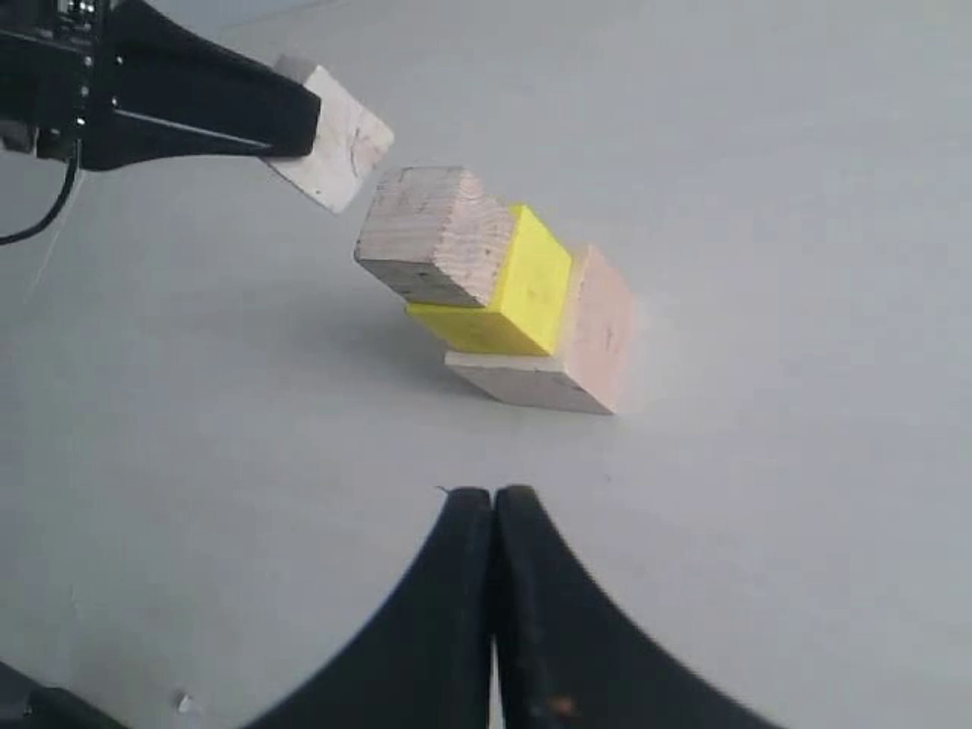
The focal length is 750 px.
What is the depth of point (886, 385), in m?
0.39
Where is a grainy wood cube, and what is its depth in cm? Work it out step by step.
Location: (433, 242)
Endpoints: (369, 212), (505, 257)
Span in pixels = √((505 − 369)² + (257 − 212)²) = 143 px
Physical span ≈ 6.8 cm
Depth = focal length × physical span / span in pixels = 750 × 6.8 / 143 = 35.7 cm
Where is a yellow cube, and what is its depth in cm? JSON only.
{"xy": [518, 322], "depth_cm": 37.1}
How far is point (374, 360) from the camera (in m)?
0.57
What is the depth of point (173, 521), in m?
0.62
